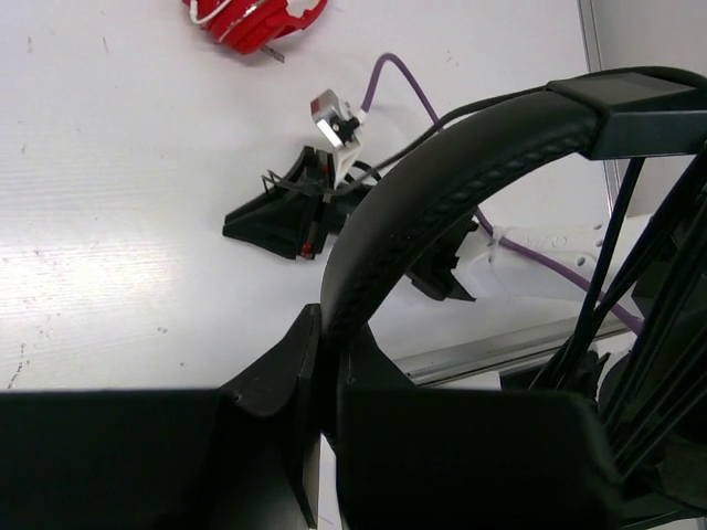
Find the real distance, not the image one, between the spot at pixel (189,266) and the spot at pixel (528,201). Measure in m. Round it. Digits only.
0.49
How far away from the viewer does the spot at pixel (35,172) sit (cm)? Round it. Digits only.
40
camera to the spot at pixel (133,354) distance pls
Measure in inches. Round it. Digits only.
17
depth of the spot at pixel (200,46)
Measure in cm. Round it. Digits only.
47
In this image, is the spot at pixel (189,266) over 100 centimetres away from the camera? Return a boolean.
False
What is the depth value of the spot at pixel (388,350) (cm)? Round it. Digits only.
54
